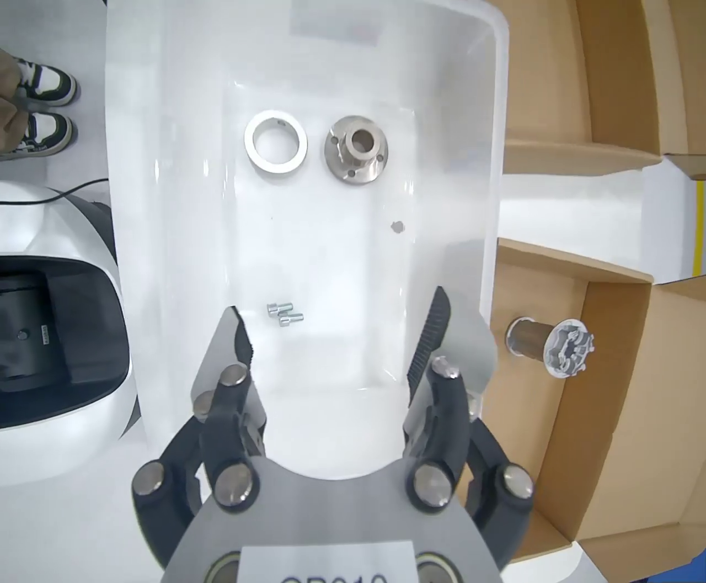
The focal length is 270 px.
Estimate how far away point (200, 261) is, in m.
0.226
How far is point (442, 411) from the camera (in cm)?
7.4
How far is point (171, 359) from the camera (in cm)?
22.5
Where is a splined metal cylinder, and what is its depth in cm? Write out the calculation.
Location: (552, 341)
Edge pixels: (548, 372), (550, 324)
Apparent span = √((550 - 548)² + (372 - 324)²) = 48 px
Real span ≈ 4.5 cm
Depth = focal length × real span / apparent span = 270 × 4.5 / 48 = 25.3 cm
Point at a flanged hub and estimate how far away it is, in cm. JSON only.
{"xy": [358, 151], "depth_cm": 21.8}
